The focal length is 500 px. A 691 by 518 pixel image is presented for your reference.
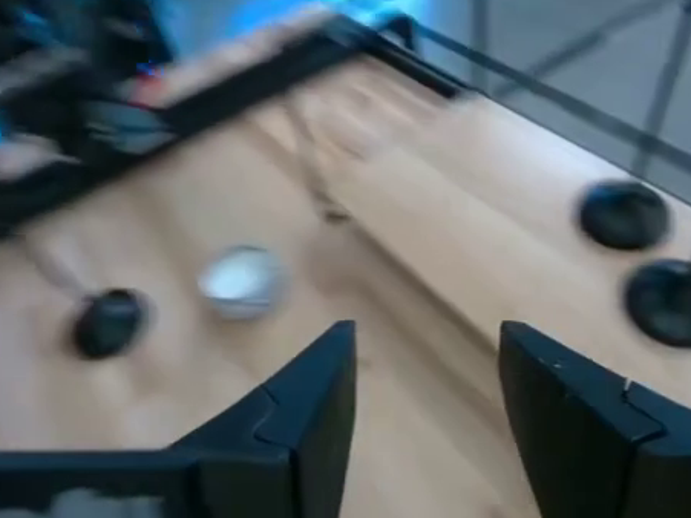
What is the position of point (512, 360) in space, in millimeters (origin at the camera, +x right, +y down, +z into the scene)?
(32, 20, 93)

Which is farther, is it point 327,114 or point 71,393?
point 327,114

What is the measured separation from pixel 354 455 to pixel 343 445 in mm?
271

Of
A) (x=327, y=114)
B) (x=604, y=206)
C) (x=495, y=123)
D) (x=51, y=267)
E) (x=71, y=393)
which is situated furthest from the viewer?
(x=327, y=114)

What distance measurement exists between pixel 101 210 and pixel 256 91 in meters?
0.232

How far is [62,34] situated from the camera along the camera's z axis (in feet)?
1.172

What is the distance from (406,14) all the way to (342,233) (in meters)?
0.375

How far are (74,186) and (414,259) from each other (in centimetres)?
41.0

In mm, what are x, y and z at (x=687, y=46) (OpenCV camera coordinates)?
(1433, -893, 1958)

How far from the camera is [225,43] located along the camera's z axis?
2.518 feet

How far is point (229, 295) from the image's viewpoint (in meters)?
0.410

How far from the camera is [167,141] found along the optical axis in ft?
1.993

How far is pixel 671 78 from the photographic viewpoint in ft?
6.045

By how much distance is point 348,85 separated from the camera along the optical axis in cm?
64.1

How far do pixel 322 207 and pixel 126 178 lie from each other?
0.247 m

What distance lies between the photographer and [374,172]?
1.495ft

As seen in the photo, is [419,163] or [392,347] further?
[419,163]

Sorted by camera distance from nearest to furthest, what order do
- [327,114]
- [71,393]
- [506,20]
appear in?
[71,393]
[327,114]
[506,20]

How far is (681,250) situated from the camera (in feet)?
1.123

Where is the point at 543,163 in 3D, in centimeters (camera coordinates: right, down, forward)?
(17.4, -8.4, 42.5)

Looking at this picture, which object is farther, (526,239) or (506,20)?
(506,20)

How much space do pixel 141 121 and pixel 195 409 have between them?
36.0 centimetres

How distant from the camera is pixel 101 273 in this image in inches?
19.71
